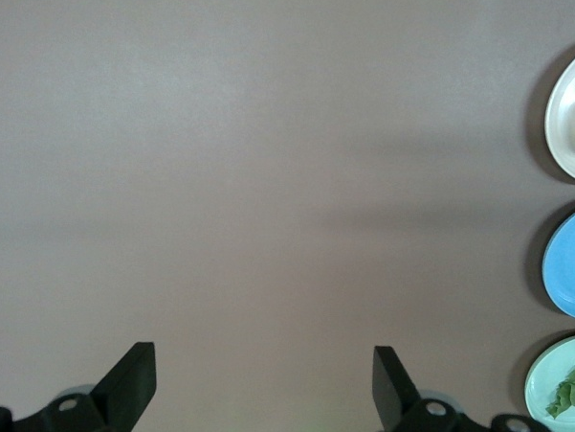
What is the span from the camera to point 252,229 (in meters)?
0.563

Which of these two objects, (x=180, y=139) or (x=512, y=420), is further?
(x=180, y=139)

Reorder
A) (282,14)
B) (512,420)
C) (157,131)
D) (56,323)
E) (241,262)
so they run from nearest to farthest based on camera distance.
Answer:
(512,420)
(282,14)
(157,131)
(241,262)
(56,323)

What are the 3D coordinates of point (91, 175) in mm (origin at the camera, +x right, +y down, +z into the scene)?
(-292, -60, 550)

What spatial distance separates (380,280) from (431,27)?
361mm

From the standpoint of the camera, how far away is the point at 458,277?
573 millimetres

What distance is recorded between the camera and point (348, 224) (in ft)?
1.825

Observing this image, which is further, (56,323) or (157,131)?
(56,323)

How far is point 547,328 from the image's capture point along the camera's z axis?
590 mm

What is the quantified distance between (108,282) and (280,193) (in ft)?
1.036

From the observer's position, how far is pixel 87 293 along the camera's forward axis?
60.1cm

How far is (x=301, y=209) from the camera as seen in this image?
21.75 inches

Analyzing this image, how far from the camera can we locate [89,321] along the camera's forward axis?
0.614 meters

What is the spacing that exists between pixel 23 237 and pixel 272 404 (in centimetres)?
49.5

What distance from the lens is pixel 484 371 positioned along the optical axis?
2.012 ft

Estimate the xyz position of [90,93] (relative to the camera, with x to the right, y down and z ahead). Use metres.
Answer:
(-0.276, -0.172, 0.520)

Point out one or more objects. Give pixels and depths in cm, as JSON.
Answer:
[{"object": "mint plate", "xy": [553, 393], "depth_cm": 60.1}]

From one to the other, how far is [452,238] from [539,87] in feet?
0.768
